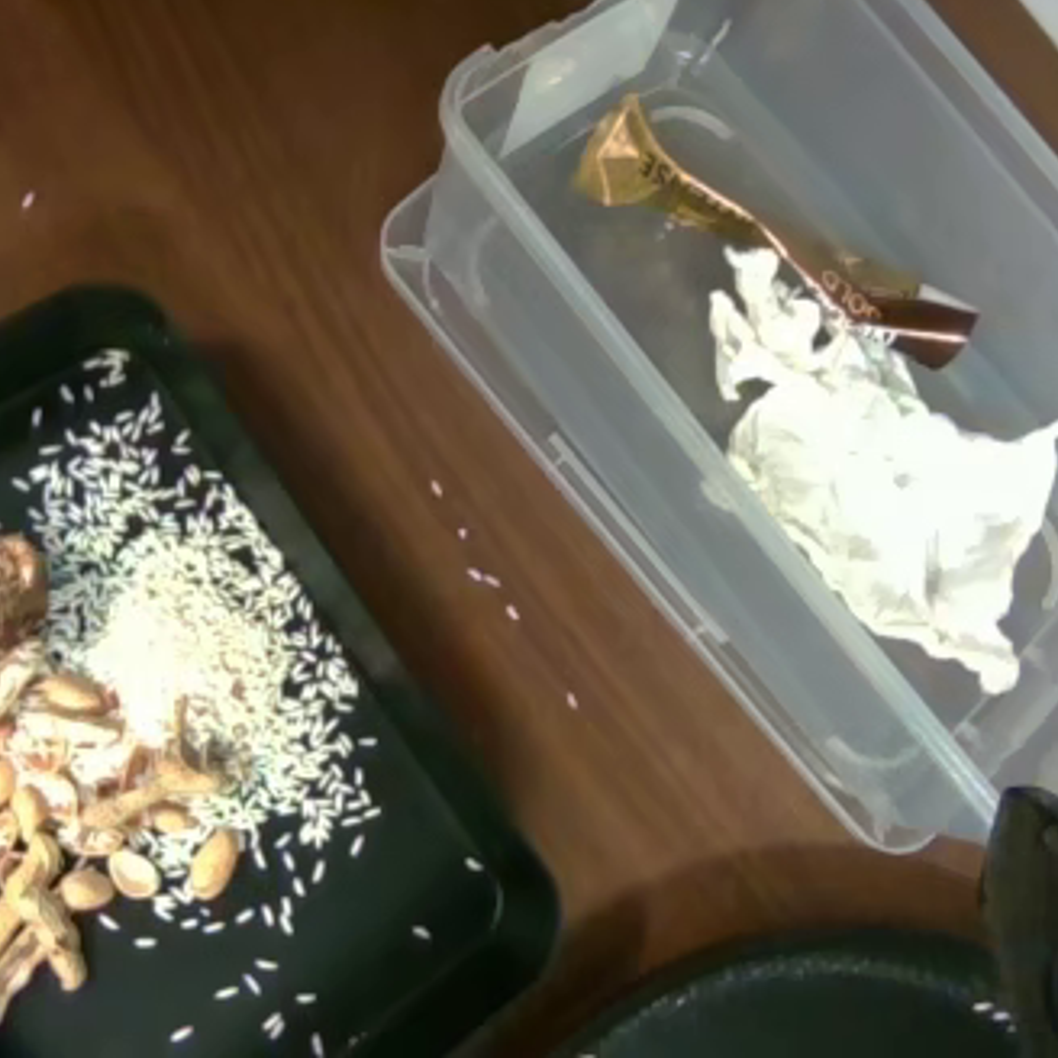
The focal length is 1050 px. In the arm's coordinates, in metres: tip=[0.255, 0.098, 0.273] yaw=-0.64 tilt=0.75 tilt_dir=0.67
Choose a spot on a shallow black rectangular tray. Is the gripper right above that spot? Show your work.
Shallow black rectangular tray: pixel (424, 940)
Spot straight below the gripper: (288, 787)
Gap right in the picture ~ 0.048 m
Gap up in the picture ~ -0.050 m
Picture right, in the arm's axes = (cos(yaw), sin(yaw)) = (cos(-0.64), sin(-0.64)) = (0.802, -0.597)
Picture up, in the arm's axes = (-sin(yaw), cos(yaw)) = (0.597, 0.802)
Move = gap right * picture right + gap up * picture up = 0.048 * (0.802, -0.597) + (-0.050) * (0.597, 0.802) = (0.009, -0.069) m
Target = tip + move = (0.255, 0.098) + (0.009, -0.069) = (0.264, 0.029) m
Distance to move = sqrt(0.009**2 + (-0.069)**2) = 0.070 m
Lined up (within 0.02 m)? 0.070 >= 0.02, so no
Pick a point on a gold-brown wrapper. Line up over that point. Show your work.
Gold-brown wrapper: pixel (630, 172)
Spot straight below the gripper: (288, 787)
Gap right in the picture ~ 0.120 m
Gap up in the picture ~ 0.240 m
Picture right, in the arm's axes = (cos(yaw), sin(yaw)) = (cos(-0.64), sin(-0.64)) = (0.802, -0.597)
Picture up, in the arm's axes = (-sin(yaw), cos(yaw)) = (0.597, 0.802)
Move = gap right * picture right + gap up * picture up = 0.120 * (0.802, -0.597) + 0.240 * (0.597, 0.802) = (0.240, 0.121) m
Target = tip + move = (0.255, 0.098) + (0.240, 0.121) = (0.495, 0.219) m
Distance to move = sqrt(0.240**2 + 0.121**2) = 0.269 m
Already lined up (within 0.02 m)? 0.269 >= 0.02, so no
